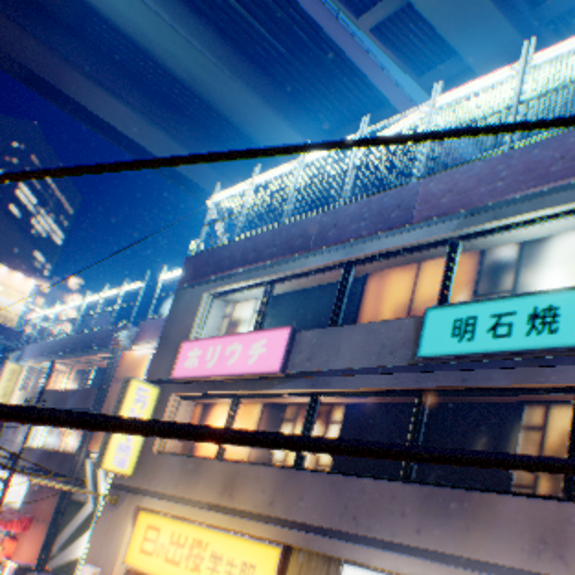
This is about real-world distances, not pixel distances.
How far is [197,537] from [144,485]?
292 centimetres

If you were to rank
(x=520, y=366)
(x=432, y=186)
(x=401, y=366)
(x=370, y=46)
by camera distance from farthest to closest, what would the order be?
(x=370, y=46) → (x=432, y=186) → (x=401, y=366) → (x=520, y=366)

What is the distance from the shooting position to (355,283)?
522 inches

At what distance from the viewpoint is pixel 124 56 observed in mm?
32159

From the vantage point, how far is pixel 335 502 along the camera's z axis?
9.78 m

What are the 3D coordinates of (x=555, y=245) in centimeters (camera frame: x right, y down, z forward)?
(452, -68, 968)

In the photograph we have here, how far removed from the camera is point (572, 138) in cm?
968

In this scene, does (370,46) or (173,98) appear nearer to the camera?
(370,46)

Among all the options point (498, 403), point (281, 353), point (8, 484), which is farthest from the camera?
point (8, 484)

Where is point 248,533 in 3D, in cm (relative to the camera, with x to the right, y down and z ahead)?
(-81, 521, 1186)

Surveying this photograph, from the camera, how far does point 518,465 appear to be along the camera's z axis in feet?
4.07

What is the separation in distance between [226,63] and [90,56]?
303 inches

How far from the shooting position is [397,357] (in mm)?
10315

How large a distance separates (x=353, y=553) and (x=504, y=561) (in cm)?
270

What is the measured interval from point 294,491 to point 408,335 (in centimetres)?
362

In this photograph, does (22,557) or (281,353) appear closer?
(281,353)

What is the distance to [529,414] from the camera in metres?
8.52

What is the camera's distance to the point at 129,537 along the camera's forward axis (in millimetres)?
14388

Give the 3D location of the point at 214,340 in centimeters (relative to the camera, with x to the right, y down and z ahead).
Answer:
(-180, 144, 1513)

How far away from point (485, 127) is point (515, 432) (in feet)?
24.1

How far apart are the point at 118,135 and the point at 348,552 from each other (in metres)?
34.7

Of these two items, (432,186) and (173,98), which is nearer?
(432,186)

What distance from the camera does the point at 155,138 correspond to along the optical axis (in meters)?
35.0
